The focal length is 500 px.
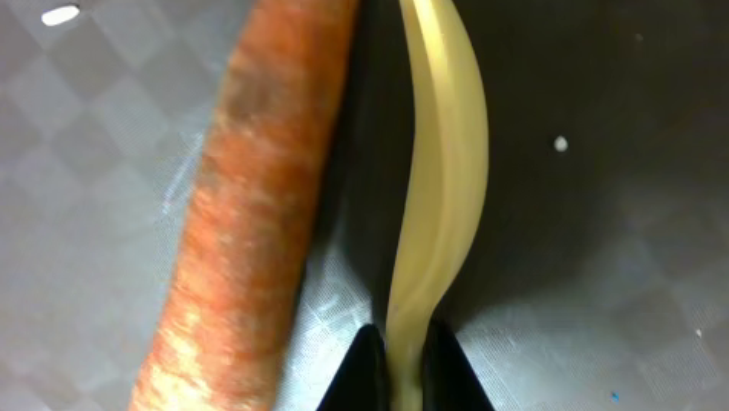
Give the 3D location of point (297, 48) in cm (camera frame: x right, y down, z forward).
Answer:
(-1.0, -2.5, 7.8)

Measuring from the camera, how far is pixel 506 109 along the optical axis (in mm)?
84

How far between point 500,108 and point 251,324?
57mm

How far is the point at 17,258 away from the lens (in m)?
0.11

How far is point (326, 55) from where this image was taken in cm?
7.9

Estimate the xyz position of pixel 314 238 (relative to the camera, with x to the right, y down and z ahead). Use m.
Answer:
(-0.010, 0.006, 0.100)

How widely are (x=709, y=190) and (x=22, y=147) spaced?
132 millimetres

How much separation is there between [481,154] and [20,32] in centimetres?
8.9

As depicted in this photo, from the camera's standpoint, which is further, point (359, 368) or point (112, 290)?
point (112, 290)

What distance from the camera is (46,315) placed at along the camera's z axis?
0.387ft

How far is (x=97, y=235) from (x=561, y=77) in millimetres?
97

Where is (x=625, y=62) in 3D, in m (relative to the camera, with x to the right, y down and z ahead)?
(0.043, -0.024, 0.078)

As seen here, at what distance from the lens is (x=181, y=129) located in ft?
0.32

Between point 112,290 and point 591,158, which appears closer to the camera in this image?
point 591,158

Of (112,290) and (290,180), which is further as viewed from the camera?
(112,290)

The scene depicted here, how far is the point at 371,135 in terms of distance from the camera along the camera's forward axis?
9.0cm

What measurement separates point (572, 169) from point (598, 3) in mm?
28

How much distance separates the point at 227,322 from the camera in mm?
87

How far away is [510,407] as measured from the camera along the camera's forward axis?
104 mm

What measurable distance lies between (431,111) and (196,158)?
48 mm

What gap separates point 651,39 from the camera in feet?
0.25
